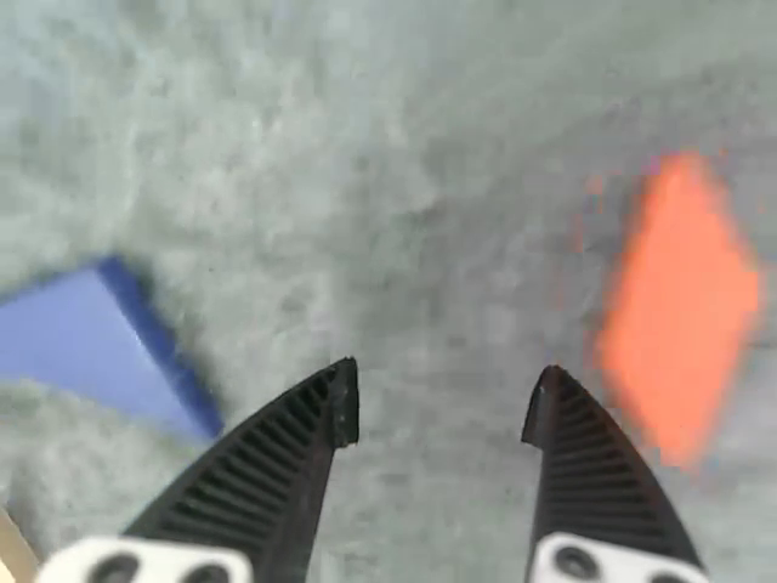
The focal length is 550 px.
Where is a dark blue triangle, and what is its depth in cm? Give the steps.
Position in the image: (96, 347)
Edge pixels: (99, 401), (138, 280)
Apparent size = sqrt((138 - 99)**2 + (401 - 280)**2) = 127 px
Physical size ~ 2.9 cm
Distance = focal length * physical size / apparent size = 550 * 2.9 / 127 = 12.6 cm
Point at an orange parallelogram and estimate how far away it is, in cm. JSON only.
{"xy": [680, 305], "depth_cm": 11.9}
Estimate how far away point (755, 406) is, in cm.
13.7
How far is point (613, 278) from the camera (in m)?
0.13
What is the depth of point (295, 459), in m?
0.10
